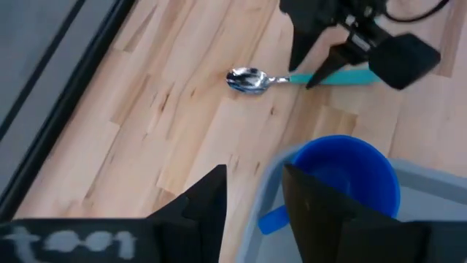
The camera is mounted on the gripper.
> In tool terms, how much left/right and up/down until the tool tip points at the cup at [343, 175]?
right 4 inches; down 3 inches
